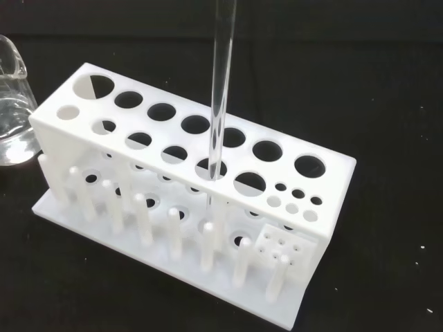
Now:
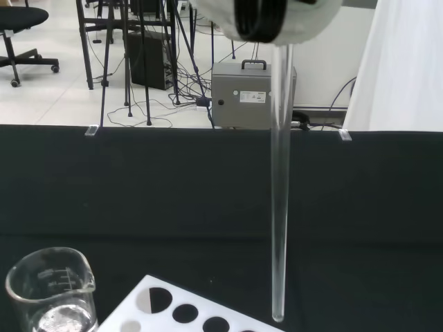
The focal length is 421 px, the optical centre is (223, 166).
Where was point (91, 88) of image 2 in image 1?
out of view
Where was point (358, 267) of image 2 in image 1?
[323, 67]
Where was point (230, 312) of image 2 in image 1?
[178, 98]
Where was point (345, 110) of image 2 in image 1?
out of view
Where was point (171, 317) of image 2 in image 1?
[113, 103]
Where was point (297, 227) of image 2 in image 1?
[263, 27]
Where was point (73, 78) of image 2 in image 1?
out of view
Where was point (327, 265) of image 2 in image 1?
[291, 65]
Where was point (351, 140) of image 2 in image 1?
out of view
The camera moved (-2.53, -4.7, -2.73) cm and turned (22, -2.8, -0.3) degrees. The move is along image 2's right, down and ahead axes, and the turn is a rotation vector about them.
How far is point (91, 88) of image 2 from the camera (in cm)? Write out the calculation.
In image 1: out of view, so can't triangulate
Estimated depth ≈ 310.4 cm
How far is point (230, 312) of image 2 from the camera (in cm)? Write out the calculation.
In image 1: (178, 98)
Lens distortion: small
Without the rotation = (178, 98) rotated by (-22, 2.8, 0.3) degrees = (198, 262)
Disparity in y = 262 − 312 = -50 px
Pixels from centre = 262 − 166 = 96 px
Depth = (focal length × move down − pixels from centre × move ahead) ÷ disparity = (421 × (-4.7) − 96 × (-2.73)) ÷ (-50) = (-1978.7 − (-262.08)) ÷ (-50) = -1716.62 ÷ (-50) = 34.3 cm
